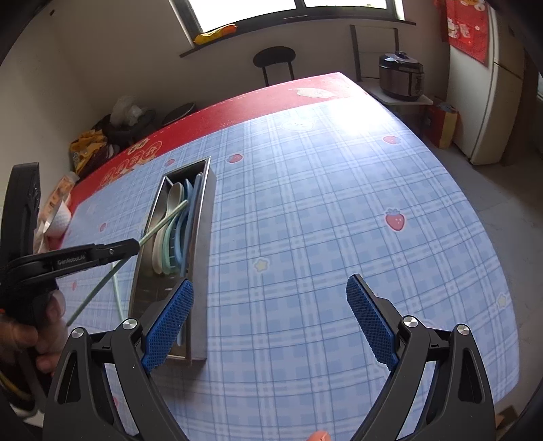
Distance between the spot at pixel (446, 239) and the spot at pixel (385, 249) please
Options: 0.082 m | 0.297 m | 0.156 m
0.082 m
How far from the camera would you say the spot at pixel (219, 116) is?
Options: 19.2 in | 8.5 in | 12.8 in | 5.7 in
19.2 in
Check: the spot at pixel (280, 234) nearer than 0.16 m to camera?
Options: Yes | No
No
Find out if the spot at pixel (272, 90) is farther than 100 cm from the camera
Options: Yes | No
No
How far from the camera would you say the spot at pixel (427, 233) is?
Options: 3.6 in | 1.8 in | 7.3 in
7.3 in
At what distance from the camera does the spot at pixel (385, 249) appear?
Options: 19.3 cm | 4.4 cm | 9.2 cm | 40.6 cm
19.3 cm
